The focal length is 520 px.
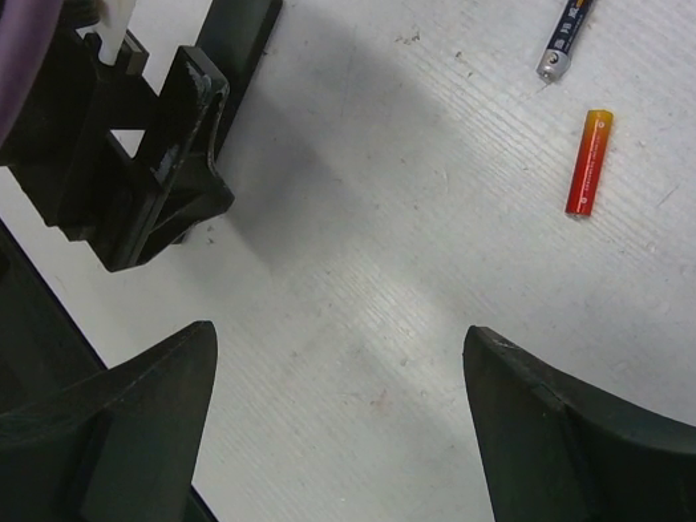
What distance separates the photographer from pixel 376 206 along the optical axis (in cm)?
25.9

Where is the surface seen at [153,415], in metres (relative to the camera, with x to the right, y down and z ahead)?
(-0.038, 0.030, 0.101)

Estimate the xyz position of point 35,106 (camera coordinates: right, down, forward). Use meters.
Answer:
(-0.107, -0.053, 0.179)

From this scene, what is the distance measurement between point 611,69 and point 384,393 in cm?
17.6

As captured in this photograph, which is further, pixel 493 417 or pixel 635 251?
pixel 635 251

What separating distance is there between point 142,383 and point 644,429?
0.08m

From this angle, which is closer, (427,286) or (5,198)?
(427,286)

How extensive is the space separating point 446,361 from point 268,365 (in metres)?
0.10

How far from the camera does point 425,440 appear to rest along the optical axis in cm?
24.6

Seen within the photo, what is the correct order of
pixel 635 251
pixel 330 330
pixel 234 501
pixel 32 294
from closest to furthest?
1. pixel 635 251
2. pixel 330 330
3. pixel 234 501
4. pixel 32 294

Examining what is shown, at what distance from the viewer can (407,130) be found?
25.3 cm

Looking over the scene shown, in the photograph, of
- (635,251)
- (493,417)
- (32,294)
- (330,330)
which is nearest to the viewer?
(493,417)

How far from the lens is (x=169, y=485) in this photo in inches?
4.35

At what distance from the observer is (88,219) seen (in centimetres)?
21.7

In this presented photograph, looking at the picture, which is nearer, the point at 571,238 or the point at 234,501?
the point at 571,238

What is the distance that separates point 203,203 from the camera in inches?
10.28

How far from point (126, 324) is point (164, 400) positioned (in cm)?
24.0

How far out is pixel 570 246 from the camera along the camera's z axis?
22.3 cm

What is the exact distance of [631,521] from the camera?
0.06 meters

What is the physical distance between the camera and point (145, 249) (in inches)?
9.50

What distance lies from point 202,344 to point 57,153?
0.362 feet

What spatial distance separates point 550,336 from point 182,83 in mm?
179

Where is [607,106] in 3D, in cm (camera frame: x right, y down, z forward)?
(10.8, -6.4, 21.8)
